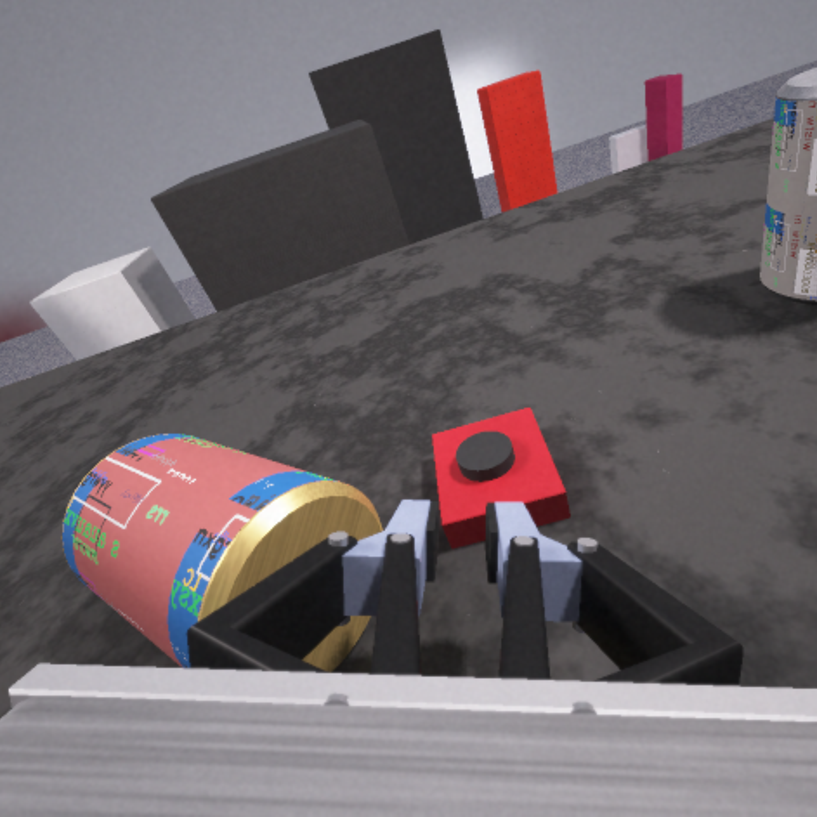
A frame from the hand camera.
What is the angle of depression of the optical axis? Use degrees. 32 deg
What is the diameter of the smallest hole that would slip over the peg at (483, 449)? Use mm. 26 mm
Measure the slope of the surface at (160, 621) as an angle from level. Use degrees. 62 deg
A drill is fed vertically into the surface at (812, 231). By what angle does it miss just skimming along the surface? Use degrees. 0 deg
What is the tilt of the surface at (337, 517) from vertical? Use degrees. 0 deg
